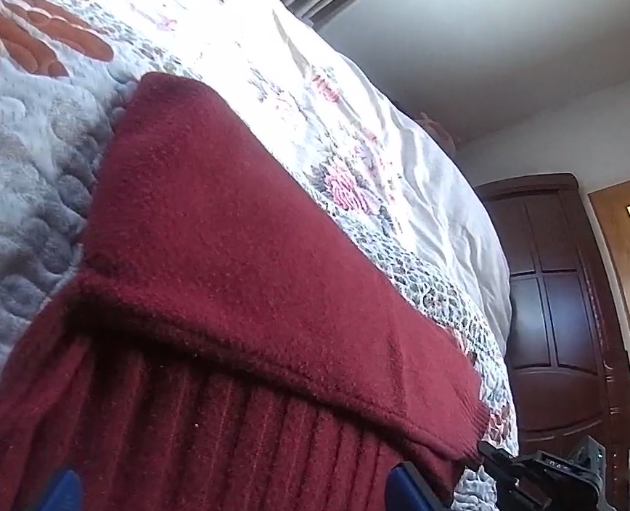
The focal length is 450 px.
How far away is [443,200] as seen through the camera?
45.92 inches

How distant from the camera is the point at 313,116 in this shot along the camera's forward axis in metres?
0.889

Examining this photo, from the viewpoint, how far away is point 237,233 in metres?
0.218

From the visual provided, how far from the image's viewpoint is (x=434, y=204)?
1.132 meters

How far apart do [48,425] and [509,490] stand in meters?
0.457

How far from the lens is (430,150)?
1246mm

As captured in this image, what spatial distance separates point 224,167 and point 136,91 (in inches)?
3.20

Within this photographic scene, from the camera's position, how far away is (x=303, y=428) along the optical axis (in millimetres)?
221

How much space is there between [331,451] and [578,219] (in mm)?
1586

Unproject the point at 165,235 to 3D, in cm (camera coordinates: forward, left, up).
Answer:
(18.9, 6.4, 1.0)

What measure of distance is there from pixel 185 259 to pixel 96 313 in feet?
0.150

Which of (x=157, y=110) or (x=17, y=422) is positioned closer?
(x=17, y=422)

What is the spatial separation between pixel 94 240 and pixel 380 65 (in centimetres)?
187.5

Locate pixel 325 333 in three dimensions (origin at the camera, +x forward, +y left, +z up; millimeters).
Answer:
(235, -6, -41)

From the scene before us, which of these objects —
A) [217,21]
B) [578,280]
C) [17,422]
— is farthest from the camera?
[578,280]

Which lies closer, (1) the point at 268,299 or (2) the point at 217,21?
(1) the point at 268,299

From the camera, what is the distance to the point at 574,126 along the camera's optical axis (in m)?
1.759

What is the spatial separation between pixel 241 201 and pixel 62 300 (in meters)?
0.103

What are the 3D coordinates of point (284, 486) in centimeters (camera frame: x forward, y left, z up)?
(20.0, 1.3, -11.3)

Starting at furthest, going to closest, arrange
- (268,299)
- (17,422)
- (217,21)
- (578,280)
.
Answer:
(578,280)
(217,21)
(268,299)
(17,422)

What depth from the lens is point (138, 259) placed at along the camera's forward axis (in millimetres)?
177

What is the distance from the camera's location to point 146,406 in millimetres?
171

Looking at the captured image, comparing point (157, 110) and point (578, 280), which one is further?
point (578, 280)
